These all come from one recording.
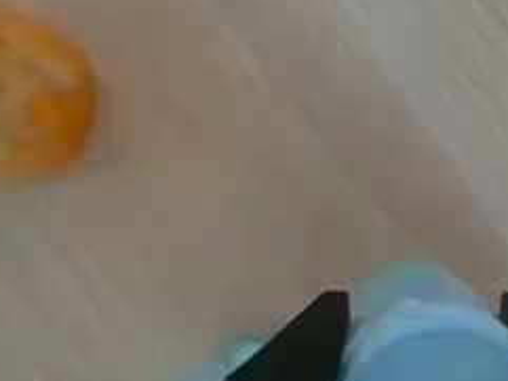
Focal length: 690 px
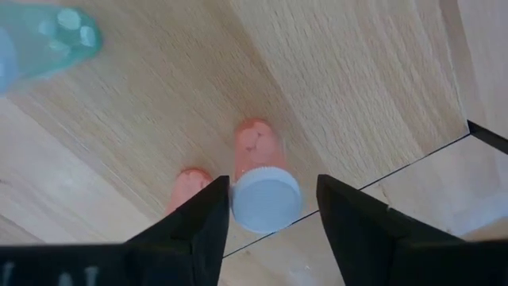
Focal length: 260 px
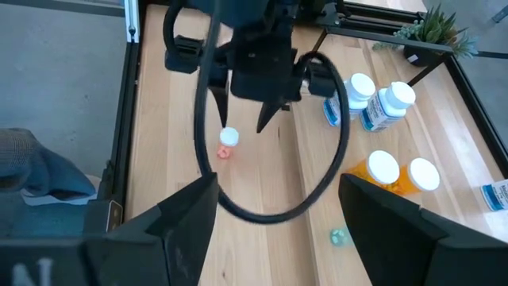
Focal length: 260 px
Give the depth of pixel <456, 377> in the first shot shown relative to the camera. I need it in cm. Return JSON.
{"estimate_cm": 7.7}
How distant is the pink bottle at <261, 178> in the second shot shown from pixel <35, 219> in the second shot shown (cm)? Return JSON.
{"estimate_cm": 24.2}
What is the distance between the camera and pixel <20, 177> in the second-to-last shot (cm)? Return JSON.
{"estimate_cm": 20.3}
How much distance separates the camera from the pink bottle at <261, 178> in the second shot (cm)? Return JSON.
{"estimate_cm": 9.1}
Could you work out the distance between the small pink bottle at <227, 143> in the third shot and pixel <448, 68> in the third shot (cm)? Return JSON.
{"estimate_cm": 63.2}
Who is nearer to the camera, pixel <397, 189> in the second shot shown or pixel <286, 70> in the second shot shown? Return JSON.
{"estimate": "pixel <286, 70> in the second shot shown"}
